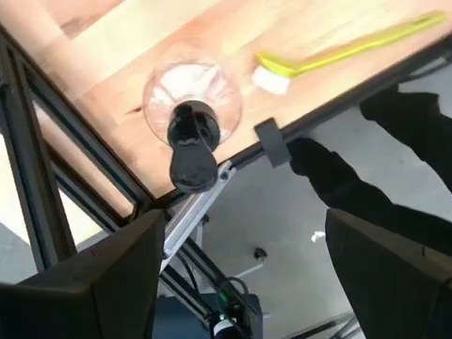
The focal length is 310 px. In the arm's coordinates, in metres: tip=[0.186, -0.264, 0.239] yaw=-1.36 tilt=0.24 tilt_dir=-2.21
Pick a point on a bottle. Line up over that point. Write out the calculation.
Bottle: at (193, 98)
Where the gripper would land: (217, 143)
Offset right in the image ≈ -0.009 m
Offset up in the image ≈ 0.014 m
Image right, in the arm's axes = (cos(yaw), sin(yaw)) = (cos(-1.36), sin(-1.36)) = (0.209, -0.978)
Image up, in the arm's axes = (-sin(yaw), cos(yaw)) = (0.978, 0.209)
Move = offset right × image right + offset up × image up = -0.009 × (0.209, -0.978) + 0.014 × (0.978, 0.209) = (0.012, 0.012) m
Goal = tip + move = (0.186, -0.264) + (0.012, 0.012) = (0.198, -0.252) m
Distance to move = √(0.012² + 0.012²) = 0.017 m
Already lined up (within 0.02 m)? 0.017 < 0.02, so yes
